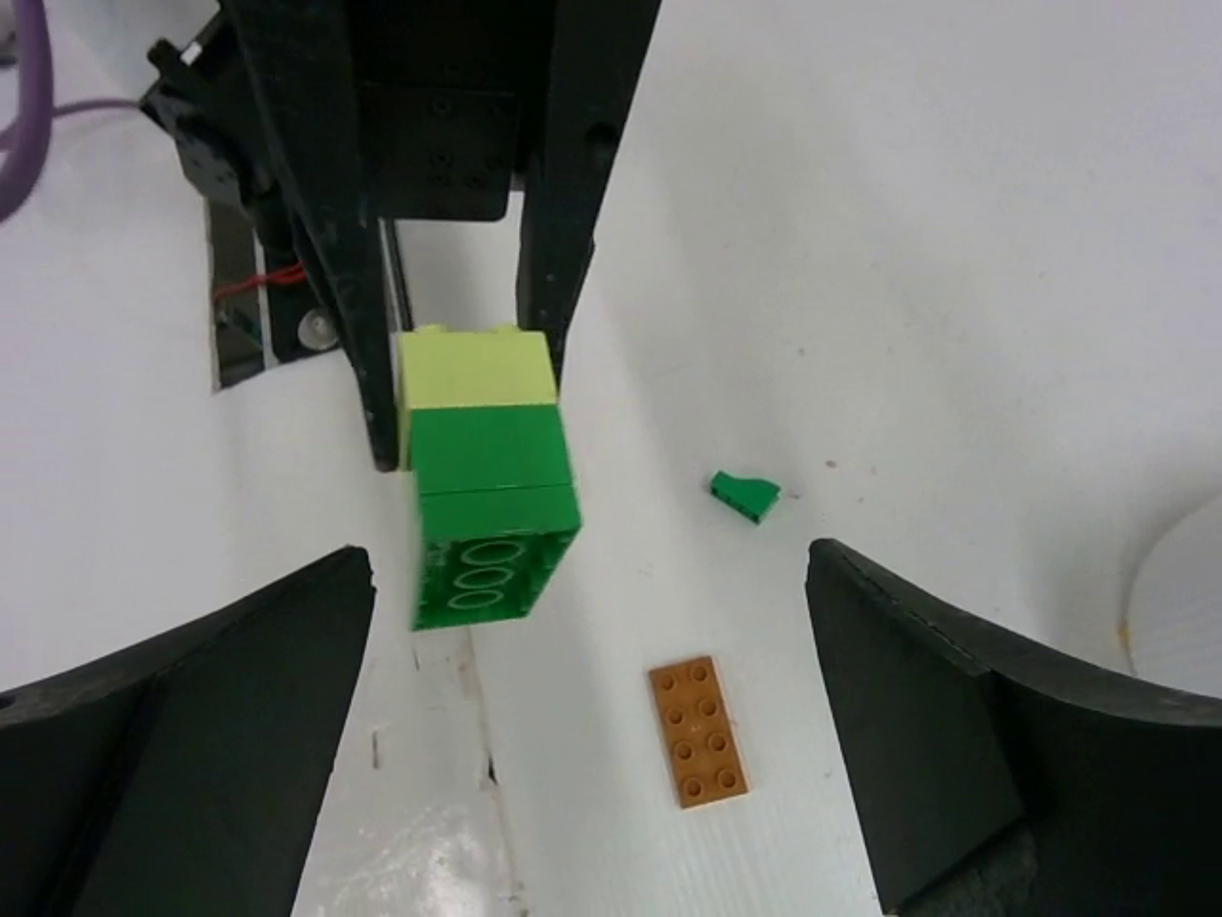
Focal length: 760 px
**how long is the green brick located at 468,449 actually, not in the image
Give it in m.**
Around 0.032 meters, longest side.

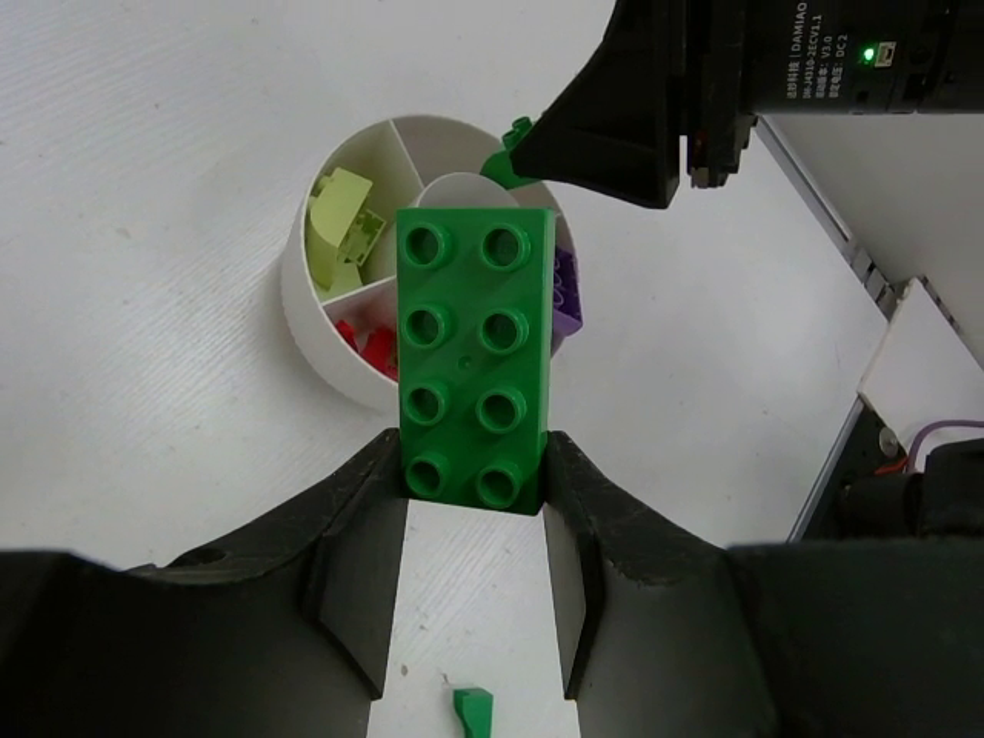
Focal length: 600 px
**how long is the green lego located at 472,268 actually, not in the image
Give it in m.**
Around 0.062 meters, longest side.

